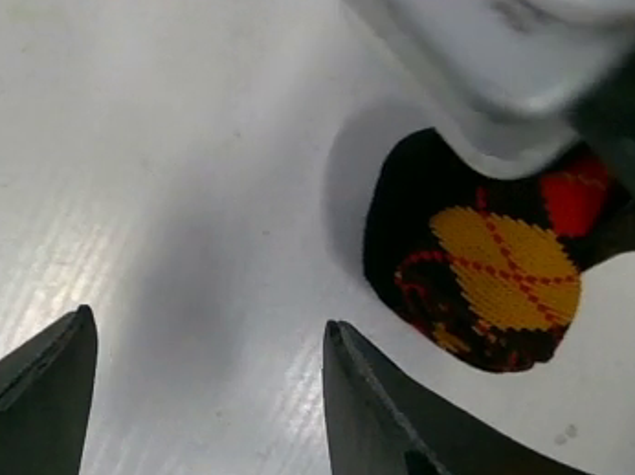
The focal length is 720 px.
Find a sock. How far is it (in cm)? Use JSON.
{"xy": [479, 257], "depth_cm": 20.3}
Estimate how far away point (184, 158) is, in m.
0.249
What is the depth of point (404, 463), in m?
0.079
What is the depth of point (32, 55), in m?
0.244
